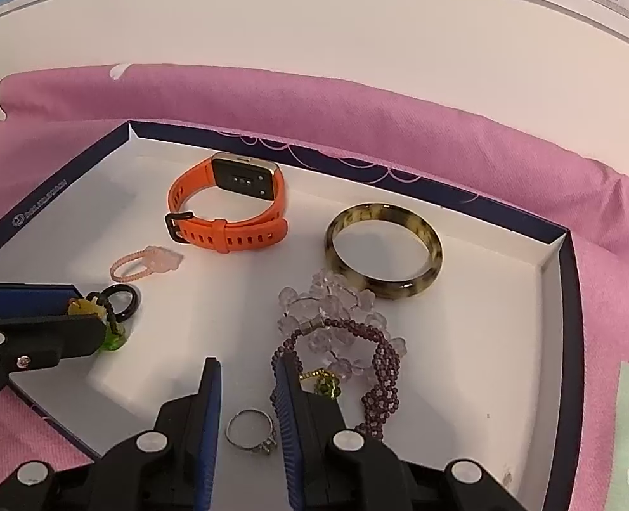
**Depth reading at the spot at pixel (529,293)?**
18.7 cm

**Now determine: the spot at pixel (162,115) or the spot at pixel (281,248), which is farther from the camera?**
the spot at pixel (162,115)

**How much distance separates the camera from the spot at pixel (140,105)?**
32.4 cm

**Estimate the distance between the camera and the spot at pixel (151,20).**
28.6 cm

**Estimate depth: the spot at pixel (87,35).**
31.8 cm

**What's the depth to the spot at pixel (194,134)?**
23.9 cm

